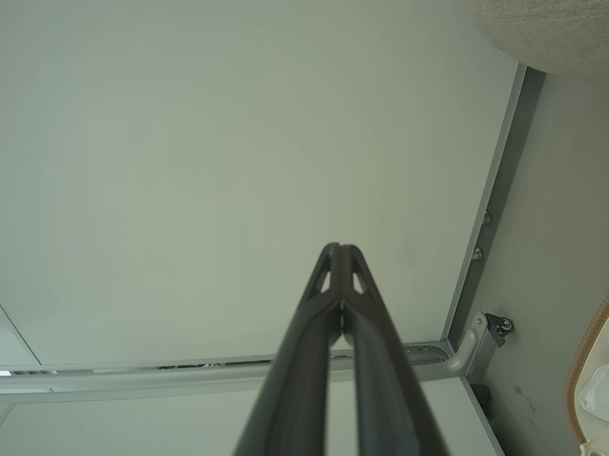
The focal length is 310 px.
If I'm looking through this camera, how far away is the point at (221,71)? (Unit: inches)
~21.8 inches.
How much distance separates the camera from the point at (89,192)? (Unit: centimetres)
~64.3 centimetres.
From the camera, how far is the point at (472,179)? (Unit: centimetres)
~65.7 centimetres.
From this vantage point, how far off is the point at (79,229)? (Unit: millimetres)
~683 millimetres.
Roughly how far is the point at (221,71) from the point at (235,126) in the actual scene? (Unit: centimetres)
~9.7 centimetres.
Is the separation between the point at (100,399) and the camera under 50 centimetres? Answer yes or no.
No.
